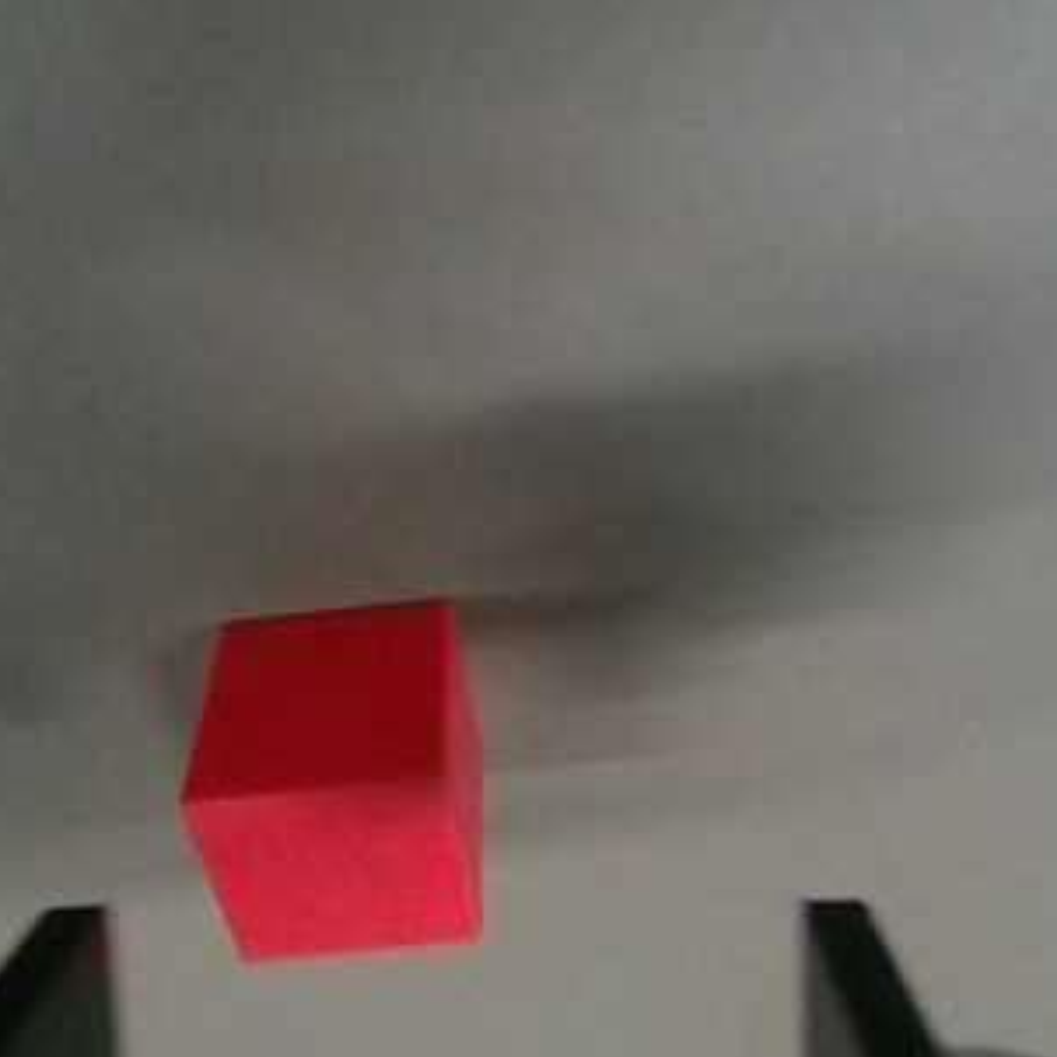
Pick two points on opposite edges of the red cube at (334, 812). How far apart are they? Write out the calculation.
Actual size ≈ 5.0 cm
Endpoints: (313, 612), (350, 953)
Size in the image = sqrt((350 - 313)^2 + (953 - 612)^2) = 343 px
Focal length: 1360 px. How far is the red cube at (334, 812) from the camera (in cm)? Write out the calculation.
Depth = focal length * actual size / size in the image = 1360 * 5.0 / 343 = 19.8 cm
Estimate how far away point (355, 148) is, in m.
0.16
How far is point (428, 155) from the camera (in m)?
0.16
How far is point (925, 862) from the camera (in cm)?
24.5
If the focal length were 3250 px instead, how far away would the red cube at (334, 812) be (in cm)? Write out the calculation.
Depth = focal length * actual size / size in the image = 3250 * 5.0 / 343 = 47.4 cm
